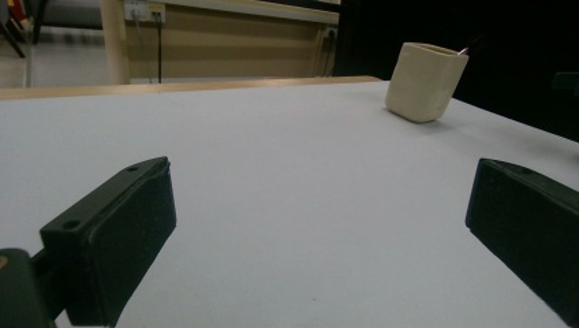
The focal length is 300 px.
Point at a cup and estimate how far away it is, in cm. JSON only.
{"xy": [430, 64], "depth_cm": 42.8}
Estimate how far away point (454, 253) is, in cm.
22.6
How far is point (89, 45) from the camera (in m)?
3.04
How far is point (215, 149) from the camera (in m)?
0.30
